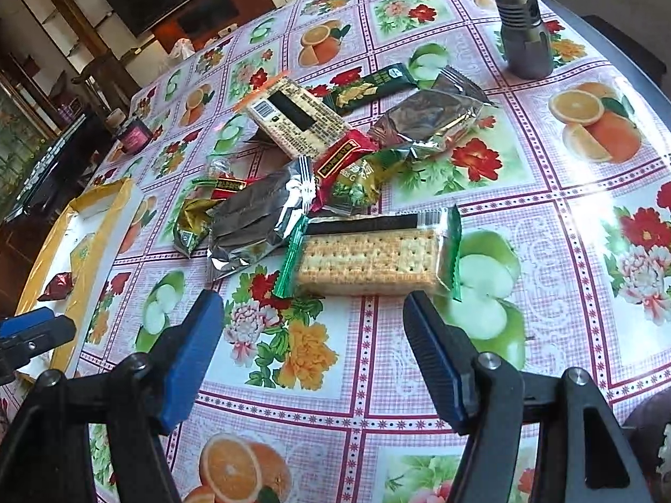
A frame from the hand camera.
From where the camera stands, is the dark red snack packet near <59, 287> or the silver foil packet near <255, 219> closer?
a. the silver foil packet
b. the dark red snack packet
a
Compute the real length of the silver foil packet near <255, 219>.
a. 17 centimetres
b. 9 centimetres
b
